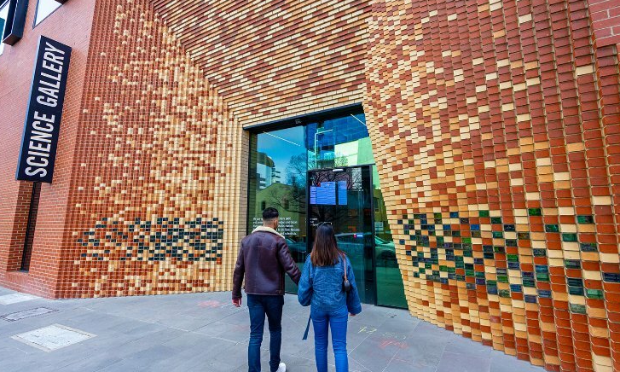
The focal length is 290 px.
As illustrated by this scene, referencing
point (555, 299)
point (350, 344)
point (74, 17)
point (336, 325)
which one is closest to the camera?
point (336, 325)

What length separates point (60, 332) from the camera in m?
4.51

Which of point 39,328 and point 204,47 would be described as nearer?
point 39,328

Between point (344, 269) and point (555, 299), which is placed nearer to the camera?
point (344, 269)

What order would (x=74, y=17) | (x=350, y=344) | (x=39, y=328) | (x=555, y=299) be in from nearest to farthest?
1. (x=555, y=299)
2. (x=350, y=344)
3. (x=39, y=328)
4. (x=74, y=17)

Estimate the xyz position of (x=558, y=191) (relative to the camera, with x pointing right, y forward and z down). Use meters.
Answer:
(2.81, 3.37, 0.07)

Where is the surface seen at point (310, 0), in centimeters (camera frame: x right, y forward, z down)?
(-1, 621, -386)

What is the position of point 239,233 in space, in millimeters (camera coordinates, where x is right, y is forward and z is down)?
(-1772, 7234, 1188)

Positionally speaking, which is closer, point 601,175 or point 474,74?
point 601,175

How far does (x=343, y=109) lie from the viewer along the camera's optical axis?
21.3 ft

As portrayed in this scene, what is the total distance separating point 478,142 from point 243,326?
452cm

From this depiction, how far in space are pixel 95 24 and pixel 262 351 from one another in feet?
30.1

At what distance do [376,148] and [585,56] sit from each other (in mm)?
2973

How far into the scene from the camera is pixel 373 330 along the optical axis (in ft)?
14.8

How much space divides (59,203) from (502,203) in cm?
920

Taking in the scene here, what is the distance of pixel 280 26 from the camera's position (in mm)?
6608

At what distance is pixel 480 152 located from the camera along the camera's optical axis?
411 cm

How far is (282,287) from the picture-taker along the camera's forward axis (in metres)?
2.98

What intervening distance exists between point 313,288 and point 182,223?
17.8 feet

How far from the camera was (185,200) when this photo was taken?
7.22 m

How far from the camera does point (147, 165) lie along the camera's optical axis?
7319 millimetres

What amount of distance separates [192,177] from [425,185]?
5472 millimetres

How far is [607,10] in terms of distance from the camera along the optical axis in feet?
9.67
